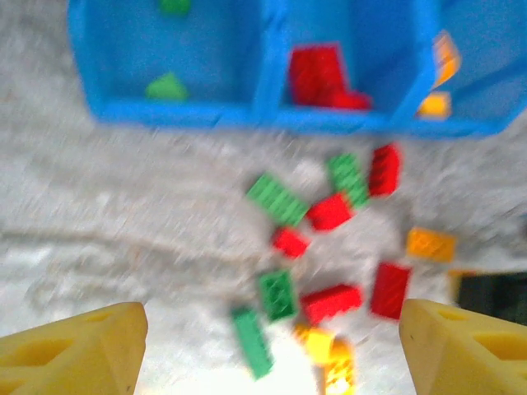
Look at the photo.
If the hand keeps moving straight where it points, how far until the fingertips are level with the green plastic brick at (286, 209)?
Answer: 24.0 cm.
Is the green plastic brick at (286, 209) positioned to the left or right of the gripper in this frame?
Answer: Right.
